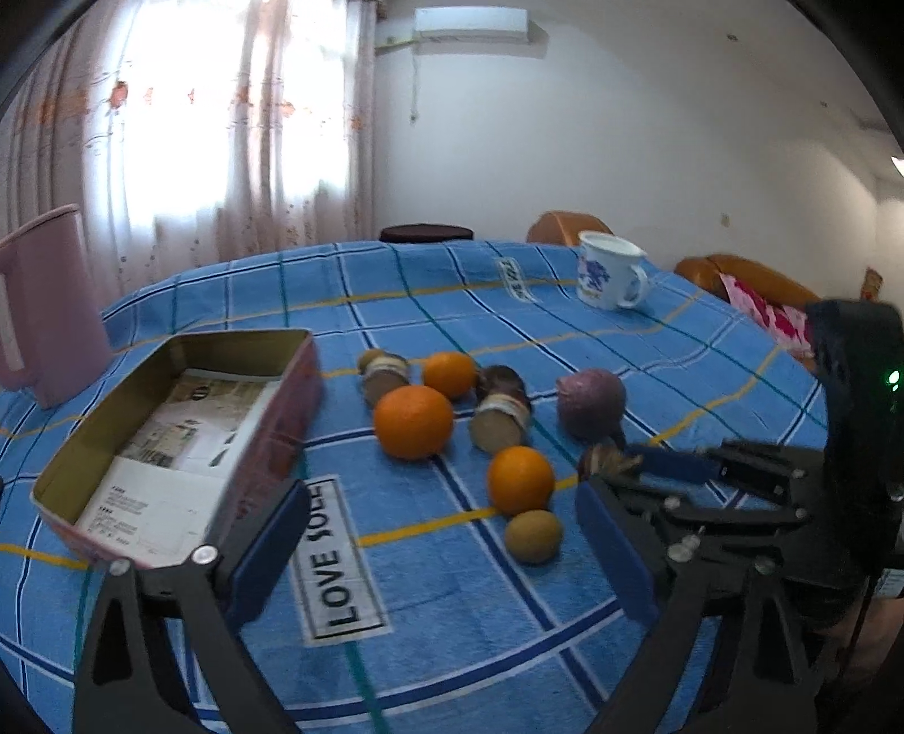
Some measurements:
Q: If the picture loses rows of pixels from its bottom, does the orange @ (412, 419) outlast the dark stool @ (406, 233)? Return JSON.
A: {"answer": "no"}
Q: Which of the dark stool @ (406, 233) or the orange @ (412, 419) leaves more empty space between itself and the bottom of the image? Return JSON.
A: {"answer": "the dark stool"}
